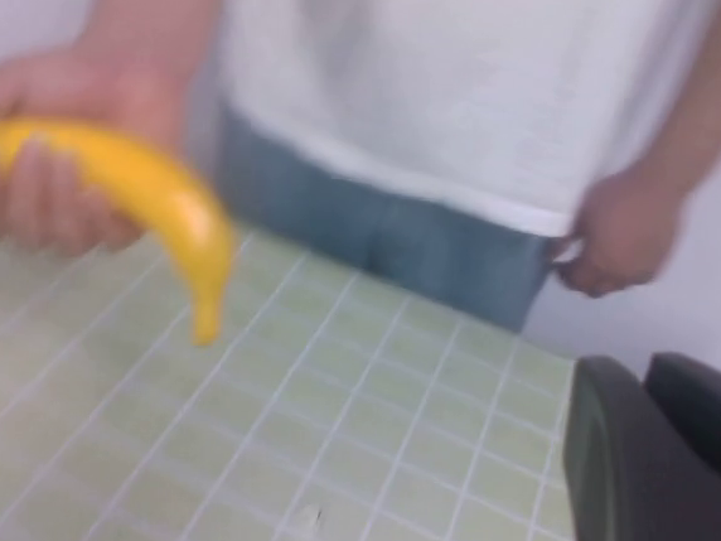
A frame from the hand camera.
What's the range from the camera to pixel 96,357? Answer: 50.9 cm
Can you see whether pixel 536,449 or pixel 46,449 is farther from the camera? Answer: pixel 536,449
is pixel 530,144 nearer to camera compared to pixel 227,502 Answer: nope
I need the actual distance from pixel 169,440 to pixel 227,502, not the on-screen one. Answer: 5.5 cm
Could you tell me how far apart pixel 561,529 and pixel 46,449 really are? Answer: 33.1 cm
Pixel 169,440 — depth? Answer: 47.8 cm
